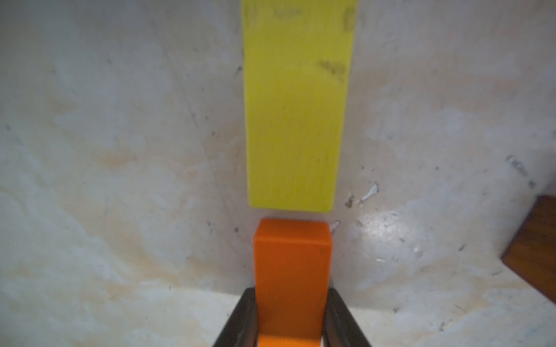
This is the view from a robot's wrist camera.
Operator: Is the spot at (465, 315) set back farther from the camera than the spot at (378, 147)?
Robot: Yes
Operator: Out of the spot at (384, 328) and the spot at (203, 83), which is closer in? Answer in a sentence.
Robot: Checking the spot at (384, 328) against the spot at (203, 83), the one with less depth is the spot at (203, 83).
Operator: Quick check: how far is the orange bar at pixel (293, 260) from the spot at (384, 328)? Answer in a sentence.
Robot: Between the orange bar at pixel (293, 260) and the spot at (384, 328), the distance is 6.4 cm.
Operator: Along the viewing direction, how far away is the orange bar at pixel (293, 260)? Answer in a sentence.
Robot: The orange bar at pixel (293, 260) lies at roughly 7.1 cm from the camera.
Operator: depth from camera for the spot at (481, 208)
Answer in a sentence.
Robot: The spot at (481, 208) is at a depth of 7.0 cm.
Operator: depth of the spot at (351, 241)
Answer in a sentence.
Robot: The camera sees the spot at (351, 241) at a depth of 8.0 cm.
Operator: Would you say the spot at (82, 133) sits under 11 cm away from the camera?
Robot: Yes
